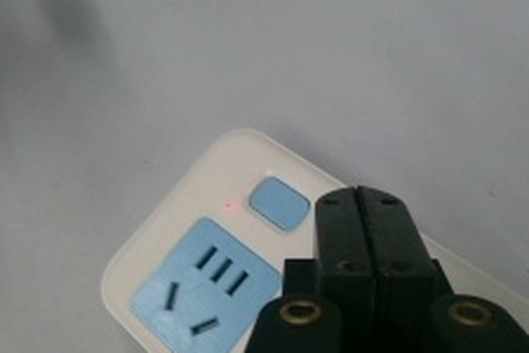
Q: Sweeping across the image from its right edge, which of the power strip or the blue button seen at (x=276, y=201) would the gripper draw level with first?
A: the blue button
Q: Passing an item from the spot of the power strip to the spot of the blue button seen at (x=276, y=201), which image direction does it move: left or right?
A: right
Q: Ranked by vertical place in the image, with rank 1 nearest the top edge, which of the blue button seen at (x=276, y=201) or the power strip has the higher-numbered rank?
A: the power strip
